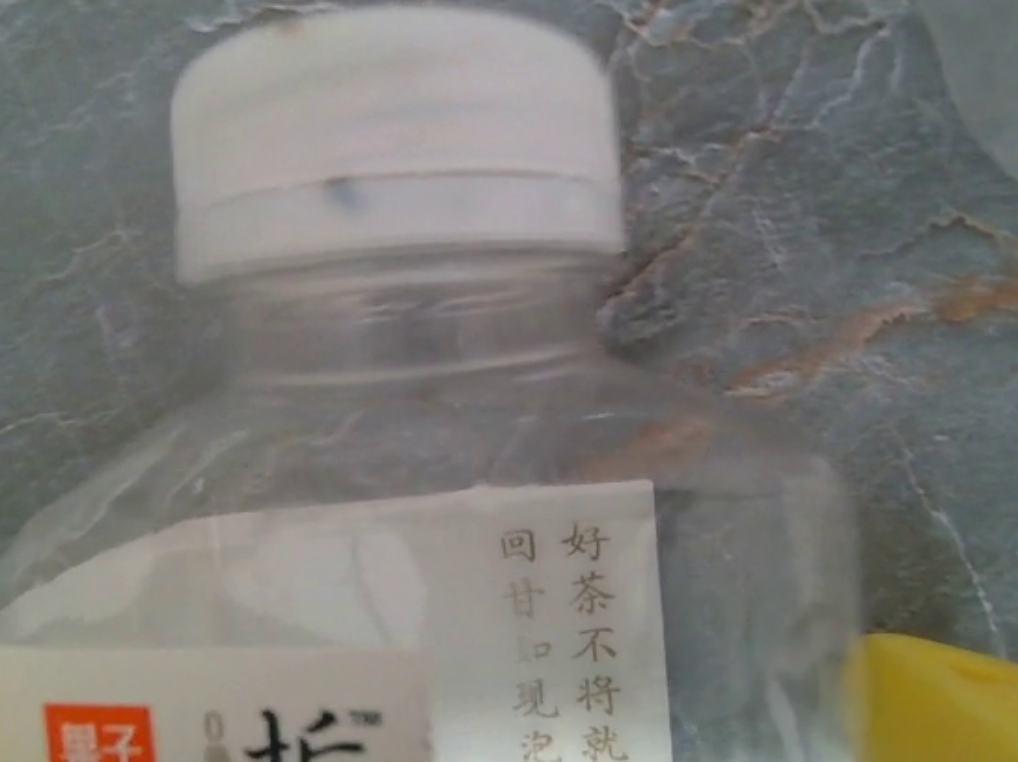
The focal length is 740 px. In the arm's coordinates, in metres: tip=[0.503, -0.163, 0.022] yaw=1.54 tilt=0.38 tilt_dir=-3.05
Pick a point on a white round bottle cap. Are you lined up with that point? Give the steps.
White round bottle cap: at (355, 131)
Spot straight below the gripper: (501, 666)
Gap right in the picture ≈ -0.014 m
Gap up in the picture ≈ 0.065 m
Picture right, in the arm's axes = (cos(yaw), sin(yaw)) = (cos(1.54), sin(1.54)) = (0.031, 1.000)
Picture up, in the arm's axes = (-sin(yaw), cos(yaw)) = (-1.000, 0.031)
Move = gap right × picture right + gap up × picture up = -0.014 × (0.031, 1.000) + 0.065 × (-1.000, 0.031) = (-0.065, -0.012) m
Target = tip + move = (0.503, -0.163) + (-0.065, -0.012) = (0.438, -0.175) m
Length of the move = √((-0.065)² + (-0.012)²) = 0.066 m
Lined up (within 0.02 m)? 0.066 ≥ 0.02, so no
